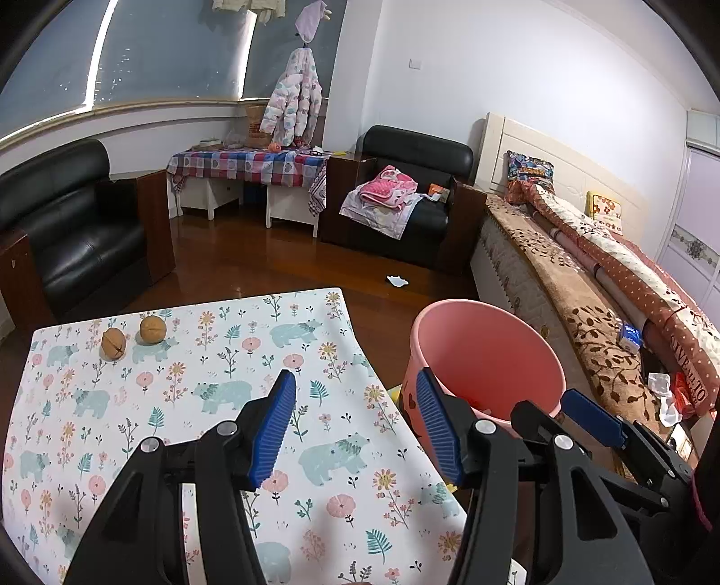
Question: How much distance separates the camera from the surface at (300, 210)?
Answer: 167 cm

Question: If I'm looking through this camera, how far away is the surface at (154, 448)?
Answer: 6 cm

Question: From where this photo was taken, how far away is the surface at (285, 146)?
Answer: 161 cm

